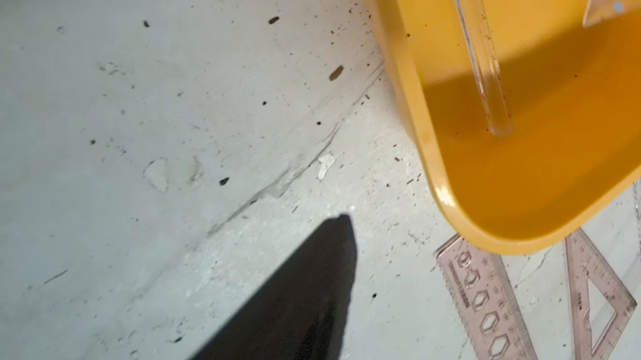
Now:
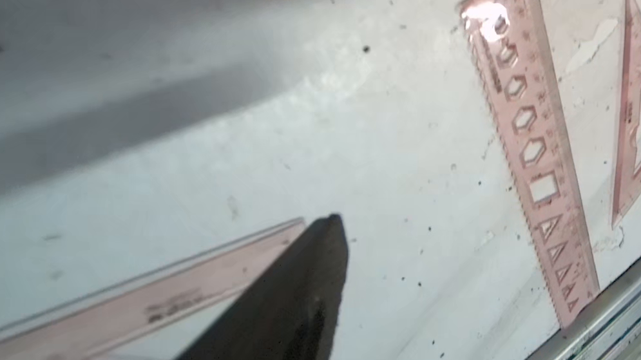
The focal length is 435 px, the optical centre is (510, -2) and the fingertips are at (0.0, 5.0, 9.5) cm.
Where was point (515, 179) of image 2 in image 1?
out of view
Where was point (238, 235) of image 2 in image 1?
out of view
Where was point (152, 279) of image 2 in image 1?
out of view
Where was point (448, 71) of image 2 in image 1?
[430, 298]
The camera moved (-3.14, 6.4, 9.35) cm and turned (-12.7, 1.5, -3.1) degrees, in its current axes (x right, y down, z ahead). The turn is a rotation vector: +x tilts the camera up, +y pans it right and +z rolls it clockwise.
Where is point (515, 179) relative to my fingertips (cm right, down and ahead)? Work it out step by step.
Match in image 1: out of view, so can't triangulate
Depth by eye ≈ 18.6 cm
Right of the camera ≈ 0.2 cm
Down from the camera ≈ 7.3 cm
From the fingertips = (right, down, depth) − fingertips = (0.2, 7.3, 18.6) − (0.0, 5.0, 9.5) = (0.2, 2.3, 9.1) cm
Between the fingers? no
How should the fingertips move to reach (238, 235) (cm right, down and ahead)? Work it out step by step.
Match in image 1: out of view, so can't triangulate
Depth by eye ≈ 12.3 cm
Right of the camera ≈ -7.7 cm
Down from the camera ≈ 6.3 cm
From the fingertips = (right, down, depth) − fingertips = (-7.7, 6.3, 12.3) − (0.0, 5.0, 9.5) = (-7.7, 1.3, 2.8) cm
Between the fingers? no
